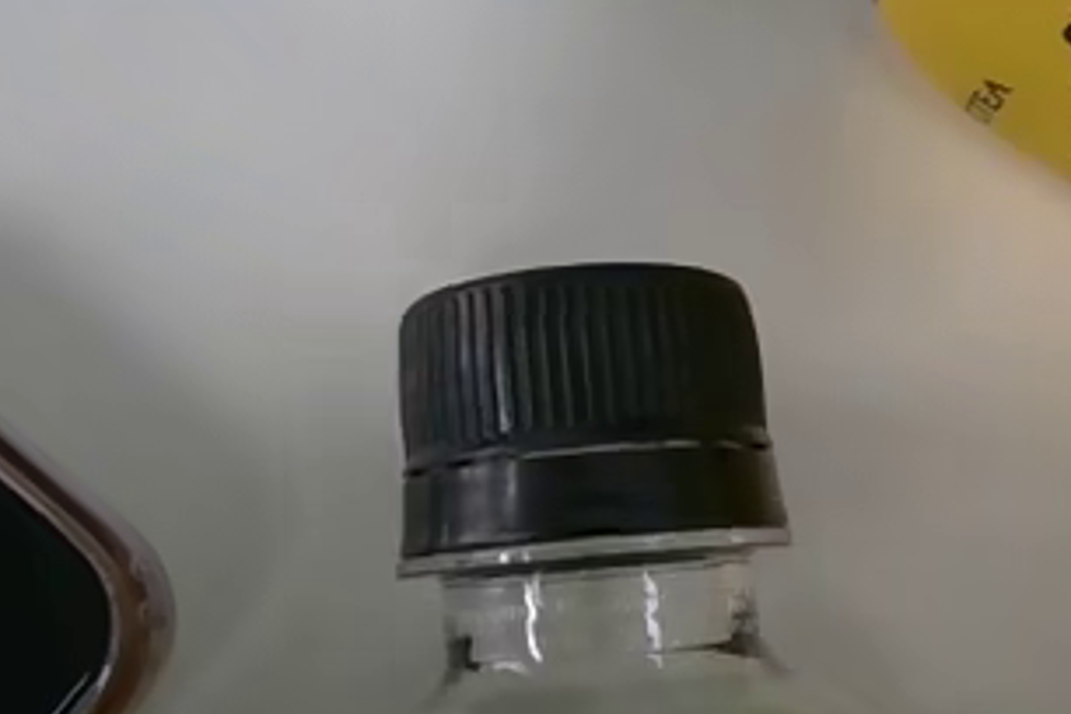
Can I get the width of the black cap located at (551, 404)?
Around 2.8 cm.
